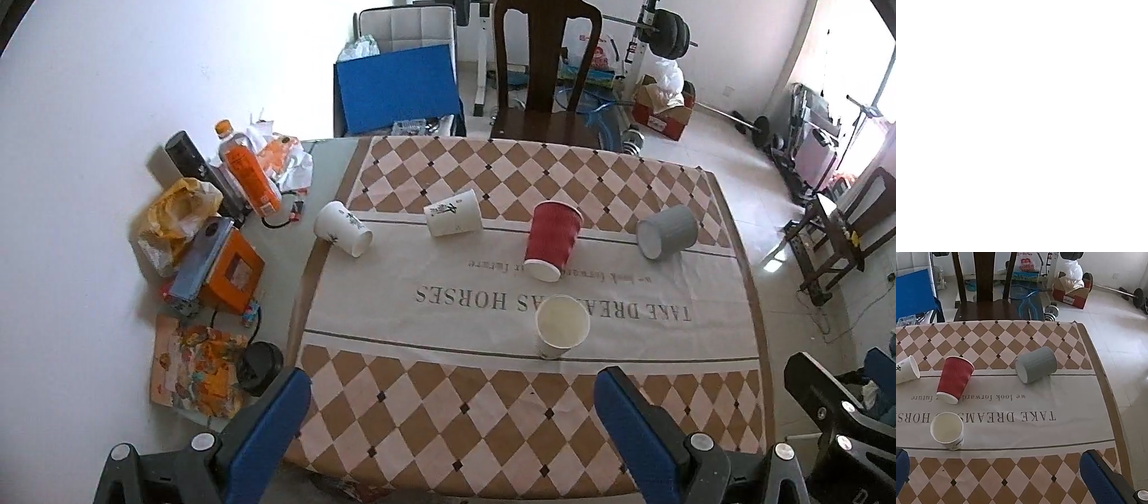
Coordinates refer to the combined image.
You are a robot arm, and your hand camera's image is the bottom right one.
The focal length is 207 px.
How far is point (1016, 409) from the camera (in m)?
0.565
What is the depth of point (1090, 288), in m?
1.904
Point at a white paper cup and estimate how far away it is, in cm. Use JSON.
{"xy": [947, 430], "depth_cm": 45.1}
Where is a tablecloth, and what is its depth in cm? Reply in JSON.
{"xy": [1063, 432], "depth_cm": 52.7}
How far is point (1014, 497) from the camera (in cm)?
43.9
